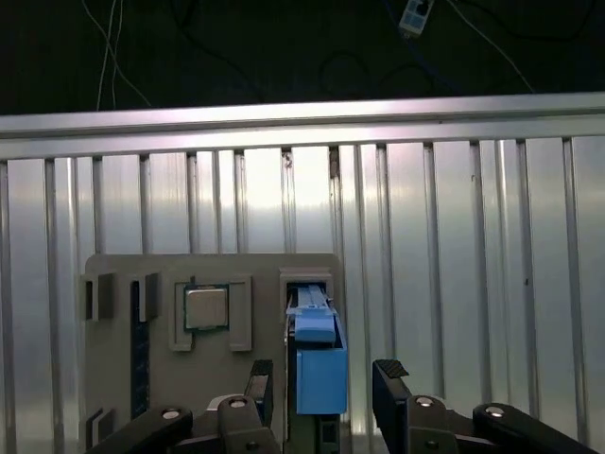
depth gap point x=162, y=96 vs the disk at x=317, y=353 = 39.2 inches
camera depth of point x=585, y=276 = 12.6 inches
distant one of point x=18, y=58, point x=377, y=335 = Point x=18, y=58
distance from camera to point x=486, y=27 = 45.7 inches
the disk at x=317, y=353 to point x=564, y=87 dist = 55.2 inches
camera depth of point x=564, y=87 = 46.0 inches
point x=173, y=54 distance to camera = 45.3 inches
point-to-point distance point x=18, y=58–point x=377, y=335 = 55.4 inches
